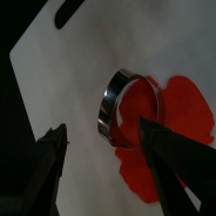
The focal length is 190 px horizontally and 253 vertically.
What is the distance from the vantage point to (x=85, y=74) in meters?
0.244

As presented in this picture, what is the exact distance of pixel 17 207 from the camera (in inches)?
2.67

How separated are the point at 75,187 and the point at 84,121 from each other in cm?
6.8

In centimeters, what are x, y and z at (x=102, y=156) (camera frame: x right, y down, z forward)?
(-0.7, 4.5, 23.1)

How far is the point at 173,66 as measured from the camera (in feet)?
0.657

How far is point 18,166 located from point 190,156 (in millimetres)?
81

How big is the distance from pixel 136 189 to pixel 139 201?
11 millimetres

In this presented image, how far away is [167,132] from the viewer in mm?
117

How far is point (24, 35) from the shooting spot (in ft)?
0.962

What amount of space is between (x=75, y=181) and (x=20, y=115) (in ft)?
0.418

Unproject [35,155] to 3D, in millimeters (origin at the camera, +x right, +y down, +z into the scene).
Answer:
(-38, 19, 94)

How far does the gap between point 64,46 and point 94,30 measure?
5.0cm

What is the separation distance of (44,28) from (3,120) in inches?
5.59

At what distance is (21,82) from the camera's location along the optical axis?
292mm

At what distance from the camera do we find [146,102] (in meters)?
0.207

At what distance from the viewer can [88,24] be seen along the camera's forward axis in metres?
0.244

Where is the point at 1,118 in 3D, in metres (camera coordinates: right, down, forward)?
(-0.188, 0.013, 0.311)

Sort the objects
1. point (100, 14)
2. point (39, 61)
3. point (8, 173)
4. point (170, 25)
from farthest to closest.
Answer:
point (39, 61) > point (100, 14) > point (170, 25) > point (8, 173)

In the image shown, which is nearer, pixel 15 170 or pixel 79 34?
pixel 15 170

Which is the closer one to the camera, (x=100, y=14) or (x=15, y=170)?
(x=15, y=170)

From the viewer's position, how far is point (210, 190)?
0.242ft

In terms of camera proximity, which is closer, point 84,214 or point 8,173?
point 8,173

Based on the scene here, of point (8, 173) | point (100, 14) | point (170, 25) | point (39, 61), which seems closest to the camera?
point (8, 173)
